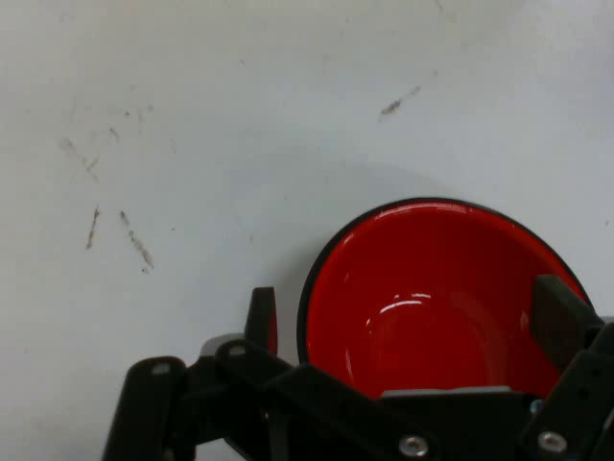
Operator: Say which is nearer to the lens: pixel (68, 420) or pixel (245, 25).
Robot: pixel (68, 420)
Operator: Please tell me the depth of pixel (398, 115) as seen from the camera.
Robot: 0.428 meters
Operator: Compute the depth of pixel (11, 172) in camera coordinates.
Robot: 0.373 meters
Operator: Camera-to-pixel (584, 256) range?
Robot: 0.398 meters
Operator: For this image, determine the depth of pixel (554, 179).
Robot: 0.422 meters
Operator: how far is pixel (68, 420) from pixel (433, 35) in real life
Robot: 0.379 meters
Operator: Distance between pixel (245, 25) and pixel (584, 256) please
Robot: 0.300 meters
Operator: Please report the distance between the lens and pixel (433, 35).
Robot: 0.470 meters
